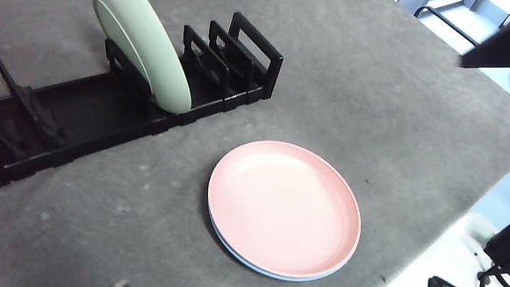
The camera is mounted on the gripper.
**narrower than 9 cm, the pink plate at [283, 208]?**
no

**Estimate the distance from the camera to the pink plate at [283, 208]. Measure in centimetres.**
approx. 52.5 cm

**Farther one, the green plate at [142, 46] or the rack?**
the rack

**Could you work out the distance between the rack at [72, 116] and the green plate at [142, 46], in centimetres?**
approx. 16.7 cm

